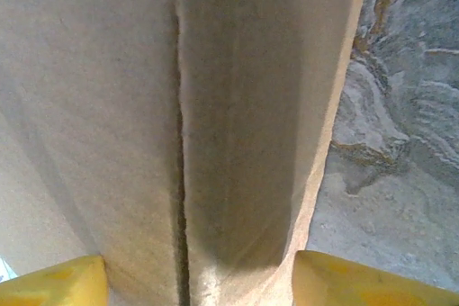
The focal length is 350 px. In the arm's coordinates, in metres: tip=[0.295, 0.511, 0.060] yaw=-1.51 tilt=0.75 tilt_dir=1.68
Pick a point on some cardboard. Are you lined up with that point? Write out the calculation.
Cardboard: at (124, 91)
Where the gripper would land if lowered straight down: (200, 270)
Offset right in the picture ≈ 0.001 m
Offset up in the picture ≈ 0.055 m
Picture right, in the arm's axes = (cos(yaw), sin(yaw)) = (cos(-1.51), sin(-1.51)) = (0.061, -0.998)
Picture up, in the arm's axes = (-sin(yaw), cos(yaw)) = (0.998, 0.061)
Move = offset right × picture right + offset up × picture up = 0.001 × (0.061, -0.998) + 0.055 × (0.998, 0.061) = (0.055, 0.002) m
Goal = tip + move = (0.295, 0.511) + (0.055, 0.002) = (0.350, 0.513) m
Length of the move = √(0.055² + 0.002²) = 0.055 m
Lined up (within 0.02 m)? 0.055 ≥ 0.02, so no
